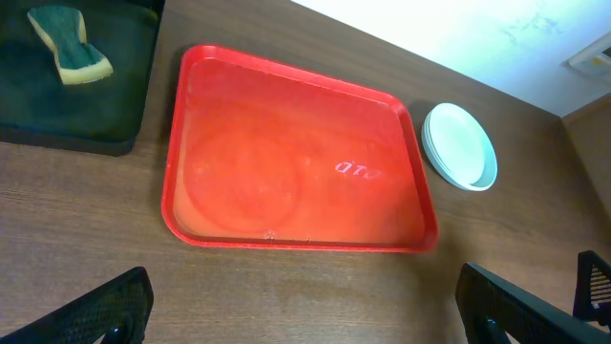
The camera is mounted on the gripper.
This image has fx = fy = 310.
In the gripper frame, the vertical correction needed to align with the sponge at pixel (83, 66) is 3 cm up.
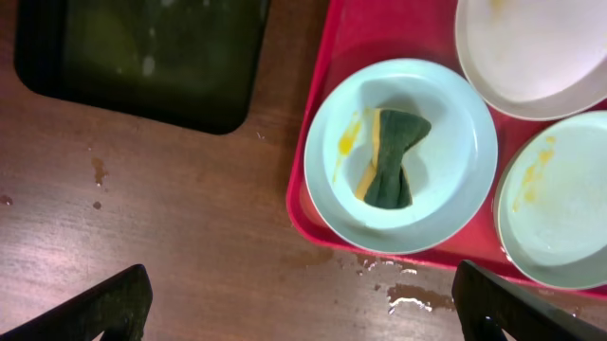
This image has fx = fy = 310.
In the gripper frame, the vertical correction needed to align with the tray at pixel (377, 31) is 6 cm up.
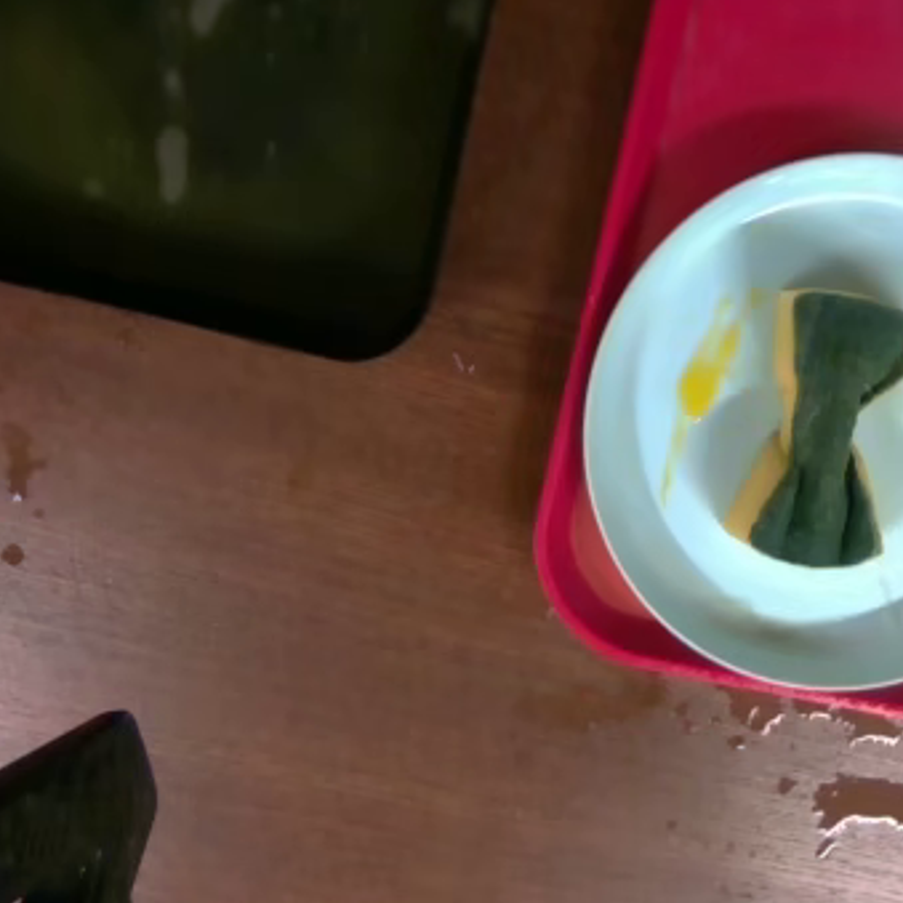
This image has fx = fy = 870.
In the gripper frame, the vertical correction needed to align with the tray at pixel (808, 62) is 6 cm up.
